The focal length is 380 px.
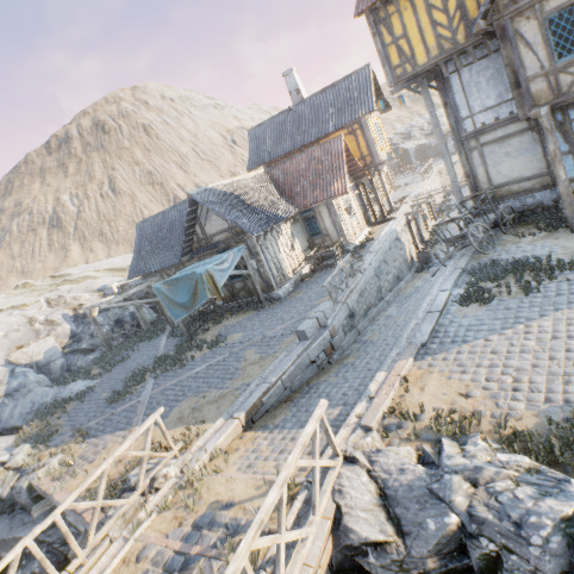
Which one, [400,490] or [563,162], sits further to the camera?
[563,162]

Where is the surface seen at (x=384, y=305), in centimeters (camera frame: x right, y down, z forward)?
(451, 81, 1815)

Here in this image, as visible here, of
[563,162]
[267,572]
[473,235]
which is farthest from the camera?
[473,235]

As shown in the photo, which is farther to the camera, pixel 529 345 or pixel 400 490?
pixel 529 345

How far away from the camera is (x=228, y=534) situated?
649 cm

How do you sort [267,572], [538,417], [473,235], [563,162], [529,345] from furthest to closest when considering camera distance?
[473,235]
[563,162]
[529,345]
[538,417]
[267,572]

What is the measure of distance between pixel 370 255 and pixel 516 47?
32.8 ft

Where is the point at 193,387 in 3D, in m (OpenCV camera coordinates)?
(-3.15, 3.33, 12.87)

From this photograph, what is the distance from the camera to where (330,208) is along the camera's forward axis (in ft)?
70.0

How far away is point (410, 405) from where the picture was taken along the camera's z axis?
7851 millimetres

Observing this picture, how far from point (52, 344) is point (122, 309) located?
4752mm

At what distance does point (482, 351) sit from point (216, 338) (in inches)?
428

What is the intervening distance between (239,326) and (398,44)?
13.2 metres

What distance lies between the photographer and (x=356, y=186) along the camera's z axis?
85.8ft

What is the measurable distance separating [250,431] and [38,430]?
10.3 m

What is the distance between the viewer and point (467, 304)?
10.7 meters

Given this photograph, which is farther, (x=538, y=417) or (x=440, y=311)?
(x=440, y=311)

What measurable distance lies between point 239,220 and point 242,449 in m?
11.4

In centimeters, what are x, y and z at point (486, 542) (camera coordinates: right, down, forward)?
(254, 325, 519)

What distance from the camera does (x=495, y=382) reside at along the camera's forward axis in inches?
296

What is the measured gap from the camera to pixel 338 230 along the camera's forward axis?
853 inches

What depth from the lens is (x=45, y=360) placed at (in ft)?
71.0

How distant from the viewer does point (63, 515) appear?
1088 cm
